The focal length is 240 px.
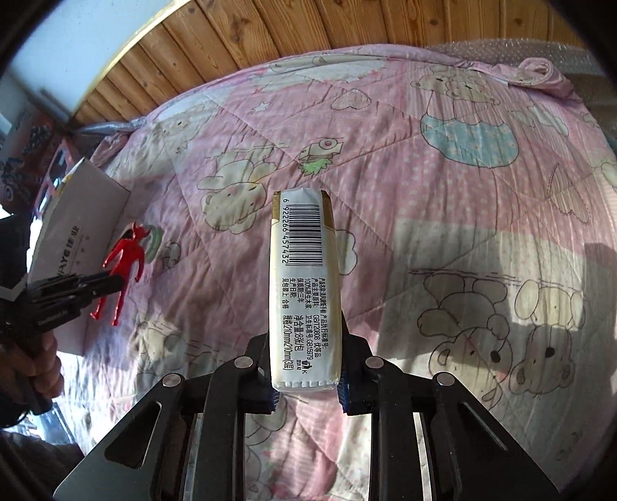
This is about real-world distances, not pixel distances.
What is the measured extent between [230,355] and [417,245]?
0.527 ft

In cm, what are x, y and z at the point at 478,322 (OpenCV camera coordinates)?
(11.3, 4.4, 12.0)

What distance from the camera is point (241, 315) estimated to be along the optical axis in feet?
0.578

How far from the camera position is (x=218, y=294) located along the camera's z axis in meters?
0.189

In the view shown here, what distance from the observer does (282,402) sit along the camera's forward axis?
0.142 m

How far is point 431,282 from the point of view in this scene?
0.142 metres

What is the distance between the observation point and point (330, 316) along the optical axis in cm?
7.5

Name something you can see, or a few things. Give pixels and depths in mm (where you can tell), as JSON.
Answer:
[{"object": "gold-and-white tissue pack", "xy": [304, 285], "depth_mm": 78}, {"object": "box", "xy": [77, 215]}]

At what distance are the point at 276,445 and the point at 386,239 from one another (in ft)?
0.556

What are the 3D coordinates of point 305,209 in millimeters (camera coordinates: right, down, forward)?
(0, -18, 90)

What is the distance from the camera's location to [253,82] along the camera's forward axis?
33.0cm

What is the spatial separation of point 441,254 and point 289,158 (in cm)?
16.4

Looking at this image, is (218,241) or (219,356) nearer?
(219,356)

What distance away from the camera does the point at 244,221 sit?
0.209 m

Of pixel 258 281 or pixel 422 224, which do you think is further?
pixel 258 281

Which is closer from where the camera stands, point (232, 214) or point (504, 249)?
point (504, 249)

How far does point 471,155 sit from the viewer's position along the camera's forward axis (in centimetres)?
16.2

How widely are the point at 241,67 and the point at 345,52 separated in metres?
0.201
